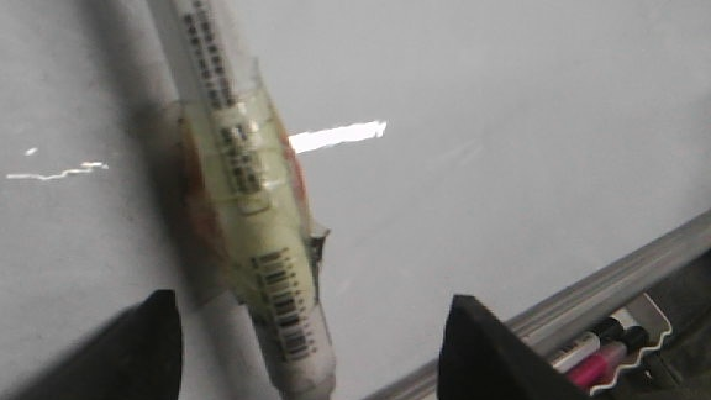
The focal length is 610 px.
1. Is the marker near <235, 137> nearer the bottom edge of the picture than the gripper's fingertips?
no
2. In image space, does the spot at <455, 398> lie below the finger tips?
yes
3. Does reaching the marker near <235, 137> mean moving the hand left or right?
left
